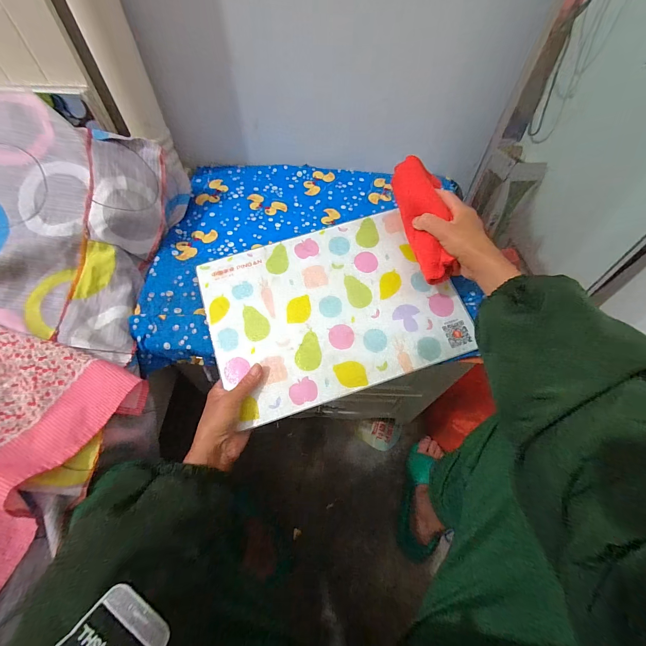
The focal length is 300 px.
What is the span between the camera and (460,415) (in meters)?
0.71

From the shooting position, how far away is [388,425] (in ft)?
2.75

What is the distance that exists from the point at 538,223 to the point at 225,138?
109.3cm

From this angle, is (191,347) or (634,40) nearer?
(191,347)

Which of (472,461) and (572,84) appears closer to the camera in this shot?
(472,461)

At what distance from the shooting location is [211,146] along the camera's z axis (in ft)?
1.91

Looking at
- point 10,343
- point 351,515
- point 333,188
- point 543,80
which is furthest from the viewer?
point 543,80

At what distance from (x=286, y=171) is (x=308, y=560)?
84.4 centimetres

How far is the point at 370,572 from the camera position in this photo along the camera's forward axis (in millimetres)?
674

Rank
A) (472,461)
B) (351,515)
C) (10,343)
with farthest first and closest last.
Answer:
(351,515)
(472,461)
(10,343)

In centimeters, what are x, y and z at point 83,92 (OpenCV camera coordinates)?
(-36.3, -34.9, 45.7)

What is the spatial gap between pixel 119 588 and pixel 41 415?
22.0 cm

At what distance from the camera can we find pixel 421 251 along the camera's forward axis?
15.64 inches

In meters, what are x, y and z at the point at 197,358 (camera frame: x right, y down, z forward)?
(-0.184, 0.052, 0.441)

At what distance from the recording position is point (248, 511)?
70.1 centimetres

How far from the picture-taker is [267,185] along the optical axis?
0.58 meters

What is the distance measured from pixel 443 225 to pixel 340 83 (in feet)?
1.11

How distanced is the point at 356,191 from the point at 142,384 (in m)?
0.48

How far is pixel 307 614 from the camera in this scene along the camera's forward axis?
63.4 cm

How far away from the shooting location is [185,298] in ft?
1.44

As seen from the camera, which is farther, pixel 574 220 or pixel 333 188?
pixel 574 220

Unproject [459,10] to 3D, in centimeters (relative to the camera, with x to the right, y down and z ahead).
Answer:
(19.1, -43.8, 42.4)

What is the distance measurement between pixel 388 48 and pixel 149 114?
0.40 meters
